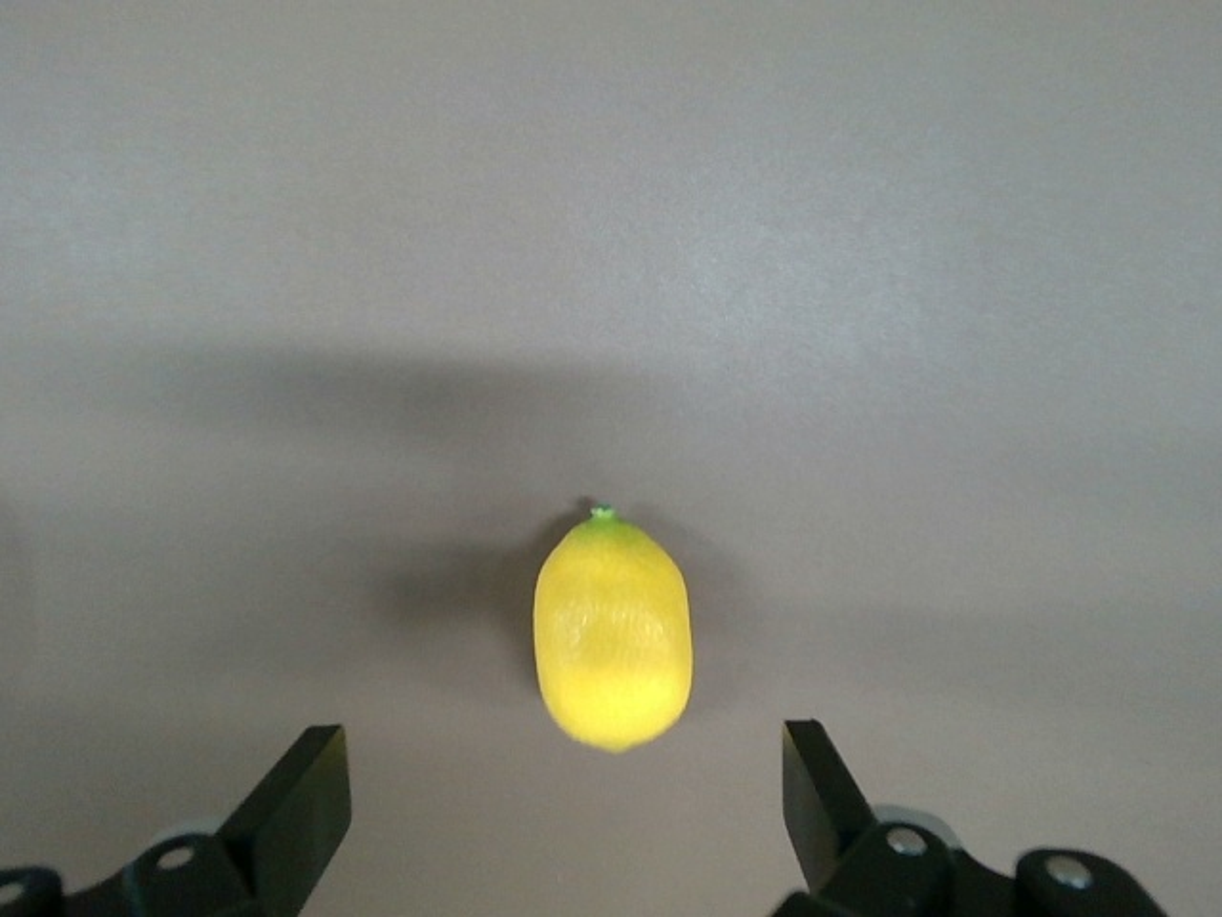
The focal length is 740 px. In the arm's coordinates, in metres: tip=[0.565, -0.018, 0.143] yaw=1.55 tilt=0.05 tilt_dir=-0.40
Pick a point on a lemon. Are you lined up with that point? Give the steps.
Lemon: at (613, 625)
Spot straight below the gripper: (585, 597)
Offset right in the image: about 0.009 m
Offset up in the image: about -0.009 m
Image right, in the arm's axes = (cos(yaw), sin(yaw)) = (cos(1.55), sin(1.55)) = (0.021, 1.000)
Image up, in the arm's axes = (-sin(yaw), cos(yaw)) = (-1.000, 0.021)
Move = offset right * image right + offset up * image up = 0.009 * (0.021, 1.000) + (-0.009) * (-1.000, 0.021) = (0.009, 0.009) m
New position = tip + move = (0.565, -0.018) + (0.009, 0.009) = (0.574, -0.009) m
Distance to move = sqrt(0.009^2 + 0.009^2) = 0.013 m
Lined up (within 0.02 m)? 0.013 < 0.02, so yes
